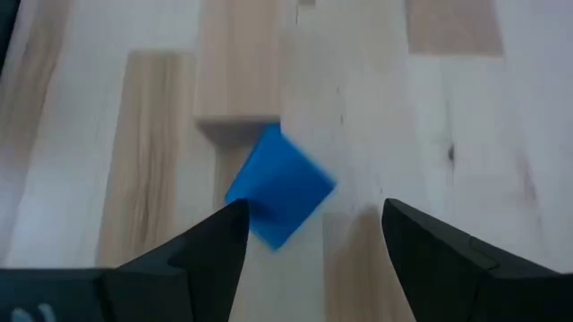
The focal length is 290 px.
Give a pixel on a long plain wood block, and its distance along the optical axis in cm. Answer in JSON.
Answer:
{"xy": [237, 81], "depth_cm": 10.2}

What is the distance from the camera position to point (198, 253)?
0.065 meters

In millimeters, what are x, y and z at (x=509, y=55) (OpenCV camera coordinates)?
(106, -52, 140)

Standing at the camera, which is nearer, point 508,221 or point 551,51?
point 508,221

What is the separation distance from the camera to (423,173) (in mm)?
125

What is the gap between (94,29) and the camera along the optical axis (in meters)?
0.141

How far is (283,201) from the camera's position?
0.327 ft

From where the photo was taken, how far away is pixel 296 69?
137 mm

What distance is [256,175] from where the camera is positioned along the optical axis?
10.1 cm

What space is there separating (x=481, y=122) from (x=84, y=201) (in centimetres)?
17.6

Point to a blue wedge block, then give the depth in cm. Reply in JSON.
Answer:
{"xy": [279, 187], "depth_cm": 9.8}

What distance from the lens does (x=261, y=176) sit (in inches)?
3.92

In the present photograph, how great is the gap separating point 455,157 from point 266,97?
0.087 m

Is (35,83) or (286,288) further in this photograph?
(35,83)

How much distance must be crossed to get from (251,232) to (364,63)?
9.3 centimetres

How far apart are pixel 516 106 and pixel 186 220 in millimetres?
155

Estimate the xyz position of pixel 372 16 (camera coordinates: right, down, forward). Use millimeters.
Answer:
(41, -73, 145)

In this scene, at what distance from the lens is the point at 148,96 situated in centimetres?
13.3

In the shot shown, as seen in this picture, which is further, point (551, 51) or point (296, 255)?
point (551, 51)
